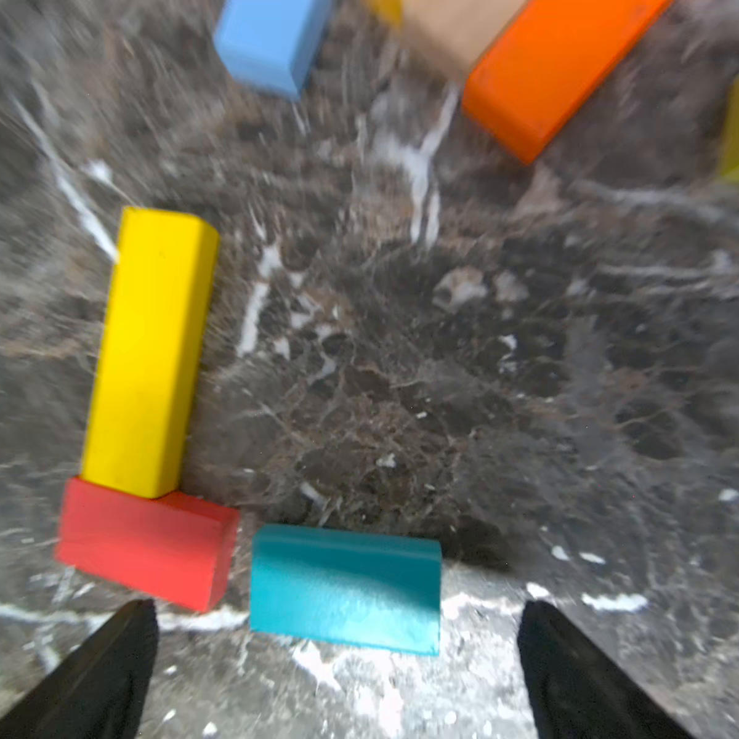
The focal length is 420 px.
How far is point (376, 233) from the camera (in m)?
0.142
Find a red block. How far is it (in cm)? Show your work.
Location: (157, 545)
Opposite edges: (62, 510), (230, 564)
Size in the image = √((230 − 62)² + (564 − 510)²) = 176 px
Actual size ≈ 6.3 cm
Distance from the camera = focal length × actual size ÷ size in the image = 420 × 6.3 ÷ 176 = 15.0 cm
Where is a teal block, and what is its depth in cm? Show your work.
Location: (338, 586)
Opposite edges: (251, 579), (439, 598)
Size in the image = √((439 − 251)² + (598 − 579)²) = 189 px
Actual size ≈ 5.8 cm
Distance from the camera = focal length × actual size ÷ size in the image = 420 × 5.8 ÷ 189 = 12.9 cm
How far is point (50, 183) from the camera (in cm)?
16.7
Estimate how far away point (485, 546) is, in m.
0.135
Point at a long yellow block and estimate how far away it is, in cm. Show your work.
Location: (162, 283)
Opposite edges: (102, 345), (198, 361)
Size in the image = √((198 − 102)² + (361 − 345)²) = 97 px
Actual size ≈ 3.3 cm
Distance from the camera = focal length × actual size ÷ size in the image = 420 × 3.3 ÷ 97 = 14.3 cm
